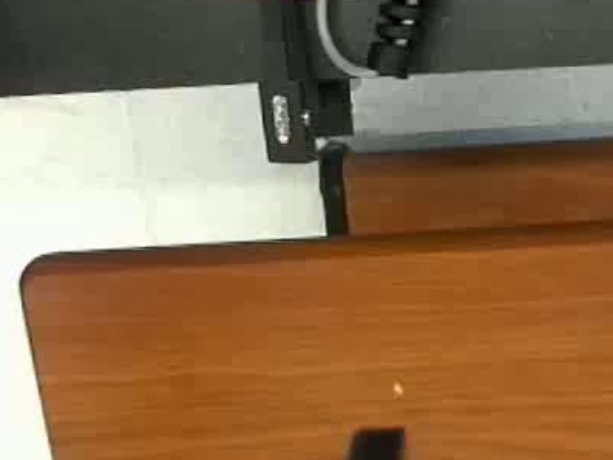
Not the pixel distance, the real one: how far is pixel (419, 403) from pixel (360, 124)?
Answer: 2.5 feet
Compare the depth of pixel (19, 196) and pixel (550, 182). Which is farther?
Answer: pixel (19, 196)
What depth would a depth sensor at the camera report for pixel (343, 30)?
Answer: 1.7 feet
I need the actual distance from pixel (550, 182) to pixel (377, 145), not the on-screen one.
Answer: 0.7 feet
